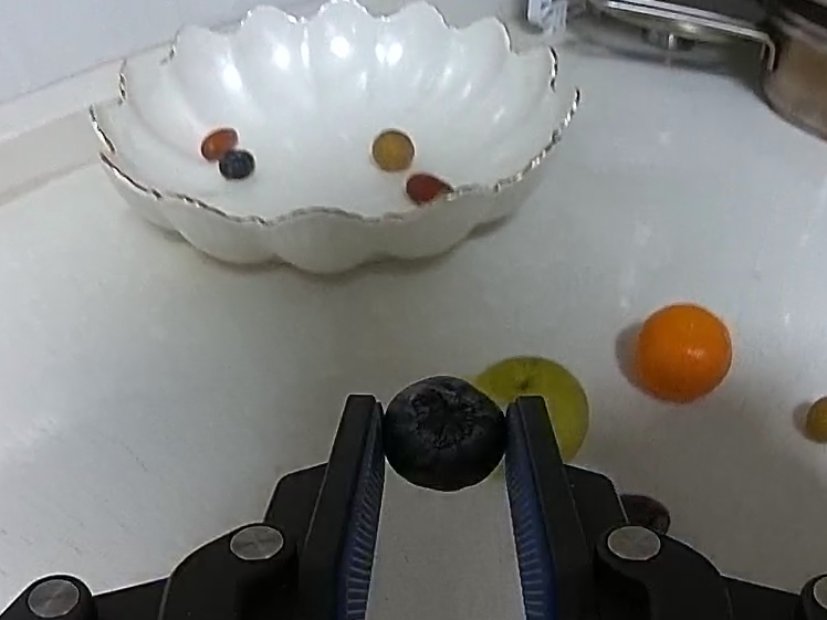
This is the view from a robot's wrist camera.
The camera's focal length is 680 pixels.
In terms of distance from the viewer, the green apple is, compared with the white scalloped bowl at 306,92, closer.
Left/right direction to push the white scalloped bowl at 306,92 to the dark blueberry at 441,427: right.
The dark blueberry is the target; the vertical direction the white scalloped bowl at 306,92 needs to travel in the image is down.
To place the white scalloped bowl at 306,92 at the green apple, the robot would have to move it horizontally to the right in the image.
the depth move for the dark blueberry to reach the green apple, relative to the camera, is farther
